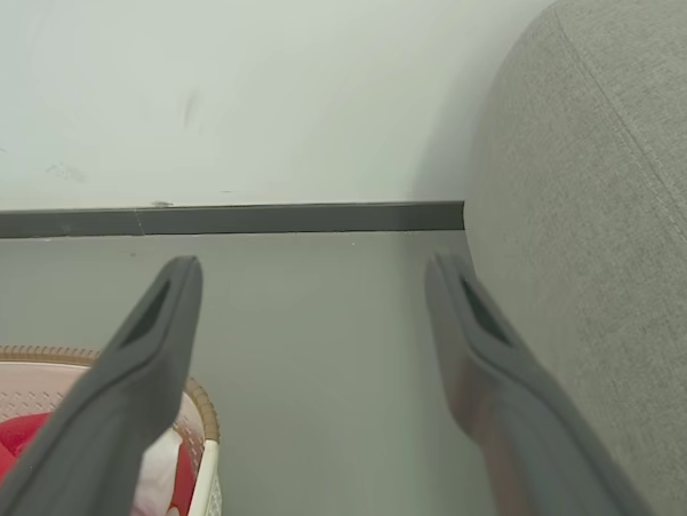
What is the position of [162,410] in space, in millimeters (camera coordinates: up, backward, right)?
(-23, -85, -28)

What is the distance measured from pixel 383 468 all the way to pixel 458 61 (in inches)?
14.63

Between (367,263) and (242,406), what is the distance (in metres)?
0.22

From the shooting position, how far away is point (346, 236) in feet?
2.29

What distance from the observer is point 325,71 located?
536 mm

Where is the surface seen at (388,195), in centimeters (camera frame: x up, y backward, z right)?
(7.1, -65.4, 5.0)

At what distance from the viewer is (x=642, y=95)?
295 millimetres

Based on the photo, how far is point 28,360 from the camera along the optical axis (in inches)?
15.90

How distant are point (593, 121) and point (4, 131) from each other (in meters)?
0.58

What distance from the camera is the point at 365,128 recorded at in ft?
1.92

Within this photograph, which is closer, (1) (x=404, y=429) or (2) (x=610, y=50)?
(2) (x=610, y=50)

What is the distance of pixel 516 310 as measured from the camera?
37.1 centimetres

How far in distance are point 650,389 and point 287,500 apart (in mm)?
336

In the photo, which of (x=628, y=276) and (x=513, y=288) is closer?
(x=628, y=276)

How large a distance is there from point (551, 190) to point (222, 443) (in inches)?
14.23

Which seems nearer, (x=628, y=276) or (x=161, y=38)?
(x=628, y=276)

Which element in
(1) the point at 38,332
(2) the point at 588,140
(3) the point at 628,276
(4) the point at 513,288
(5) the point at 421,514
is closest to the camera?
(3) the point at 628,276

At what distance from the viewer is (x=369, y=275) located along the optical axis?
655mm

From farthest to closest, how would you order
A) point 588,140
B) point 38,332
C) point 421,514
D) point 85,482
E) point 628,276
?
point 38,332 → point 421,514 → point 588,140 → point 628,276 → point 85,482

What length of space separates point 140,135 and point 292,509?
1.326ft

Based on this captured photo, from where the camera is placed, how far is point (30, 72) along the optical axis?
1.752 ft

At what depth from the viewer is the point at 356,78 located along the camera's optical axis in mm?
542

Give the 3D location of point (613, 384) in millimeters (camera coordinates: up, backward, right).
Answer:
(-55, -260, 117)
